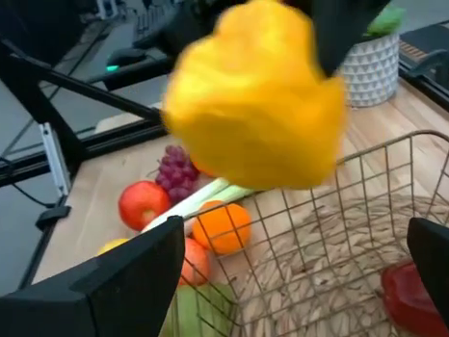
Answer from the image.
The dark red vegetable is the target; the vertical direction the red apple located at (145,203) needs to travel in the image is down.
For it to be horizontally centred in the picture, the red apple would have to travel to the right.
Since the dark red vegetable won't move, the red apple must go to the right in the image to meet it.
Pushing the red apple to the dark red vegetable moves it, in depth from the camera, closer
